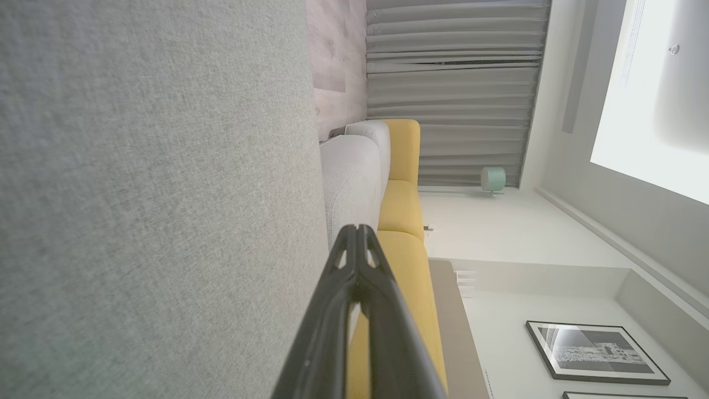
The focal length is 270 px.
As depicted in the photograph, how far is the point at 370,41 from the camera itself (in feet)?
10.621

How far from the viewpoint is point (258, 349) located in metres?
0.230

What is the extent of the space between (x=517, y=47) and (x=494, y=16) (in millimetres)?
434

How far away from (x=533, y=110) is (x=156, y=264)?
3996 mm

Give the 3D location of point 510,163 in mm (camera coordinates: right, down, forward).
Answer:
(2042, -629, 3502)

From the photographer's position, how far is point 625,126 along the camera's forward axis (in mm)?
2366

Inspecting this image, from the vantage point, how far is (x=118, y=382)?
0.385ft

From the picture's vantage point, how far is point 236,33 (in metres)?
0.193

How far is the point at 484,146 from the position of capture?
346.9cm

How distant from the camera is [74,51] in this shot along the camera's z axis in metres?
0.096

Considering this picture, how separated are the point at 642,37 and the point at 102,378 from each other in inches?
143.35

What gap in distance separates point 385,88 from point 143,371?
370.0cm

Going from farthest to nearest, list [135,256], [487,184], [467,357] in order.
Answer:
[487,184] → [467,357] → [135,256]

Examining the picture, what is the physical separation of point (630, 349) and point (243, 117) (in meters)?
2.293

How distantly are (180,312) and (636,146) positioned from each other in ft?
10.906

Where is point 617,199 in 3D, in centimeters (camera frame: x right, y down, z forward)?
(226.5, -9.8, 223.6)

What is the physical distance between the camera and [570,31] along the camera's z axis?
281.2 cm

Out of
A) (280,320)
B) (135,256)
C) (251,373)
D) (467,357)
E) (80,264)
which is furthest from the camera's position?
(467,357)

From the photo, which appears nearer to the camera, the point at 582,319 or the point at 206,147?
the point at 206,147

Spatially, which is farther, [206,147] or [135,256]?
[206,147]

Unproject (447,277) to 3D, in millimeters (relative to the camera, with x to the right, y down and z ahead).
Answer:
(635, 451, 1832)

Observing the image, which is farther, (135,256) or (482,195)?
(482,195)

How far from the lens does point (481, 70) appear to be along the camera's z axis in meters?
3.166
